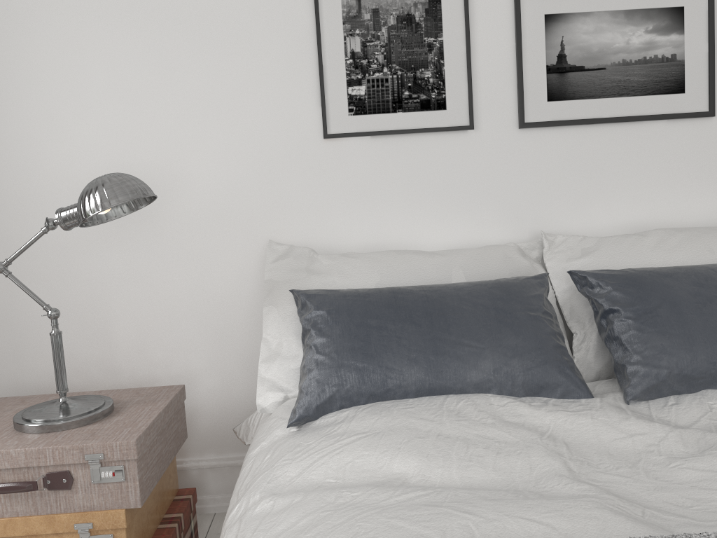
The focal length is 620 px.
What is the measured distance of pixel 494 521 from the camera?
42.8 inches

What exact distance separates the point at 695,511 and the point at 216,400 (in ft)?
5.39

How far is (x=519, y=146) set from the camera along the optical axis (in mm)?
2270

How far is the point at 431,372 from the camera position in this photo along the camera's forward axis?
1.64 meters

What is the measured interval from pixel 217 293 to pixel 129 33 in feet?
3.17

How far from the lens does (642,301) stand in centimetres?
178

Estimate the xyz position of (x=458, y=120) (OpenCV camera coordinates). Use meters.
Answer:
(0.36, -0.54, 2.25)

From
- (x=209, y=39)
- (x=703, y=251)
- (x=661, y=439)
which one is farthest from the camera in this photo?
(x=209, y=39)

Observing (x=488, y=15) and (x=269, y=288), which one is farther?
(x=488, y=15)

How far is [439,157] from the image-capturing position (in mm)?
2263

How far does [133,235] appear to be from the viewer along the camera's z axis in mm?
2257

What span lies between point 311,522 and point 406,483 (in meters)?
0.24

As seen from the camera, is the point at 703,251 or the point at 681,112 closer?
the point at 703,251

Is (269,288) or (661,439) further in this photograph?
(269,288)

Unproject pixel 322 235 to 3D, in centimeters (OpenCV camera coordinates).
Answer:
(-13, -12, 228)

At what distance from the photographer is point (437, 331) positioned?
1706mm

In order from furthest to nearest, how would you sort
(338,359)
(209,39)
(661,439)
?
(209,39) → (338,359) → (661,439)

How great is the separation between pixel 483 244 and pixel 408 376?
83cm

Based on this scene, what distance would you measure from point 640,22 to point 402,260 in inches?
48.6

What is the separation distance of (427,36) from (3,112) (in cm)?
153

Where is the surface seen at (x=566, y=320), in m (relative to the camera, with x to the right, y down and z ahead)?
(0.68, 0.17, 2.02)

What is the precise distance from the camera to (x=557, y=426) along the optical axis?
151cm

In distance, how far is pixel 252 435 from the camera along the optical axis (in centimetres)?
203
